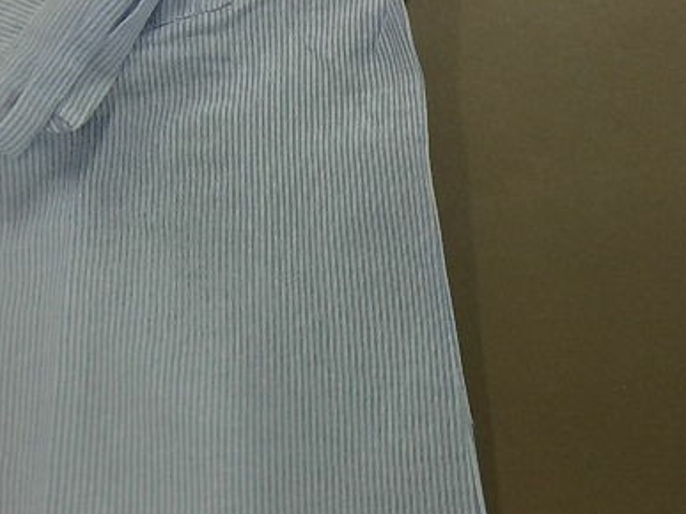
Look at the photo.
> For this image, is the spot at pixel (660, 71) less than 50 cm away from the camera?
yes
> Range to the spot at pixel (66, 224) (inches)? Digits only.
13.4
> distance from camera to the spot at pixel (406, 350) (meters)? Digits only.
0.308
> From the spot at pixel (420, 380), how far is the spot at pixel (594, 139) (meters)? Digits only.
0.118
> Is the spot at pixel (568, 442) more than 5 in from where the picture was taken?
yes
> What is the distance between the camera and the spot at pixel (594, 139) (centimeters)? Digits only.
32.0
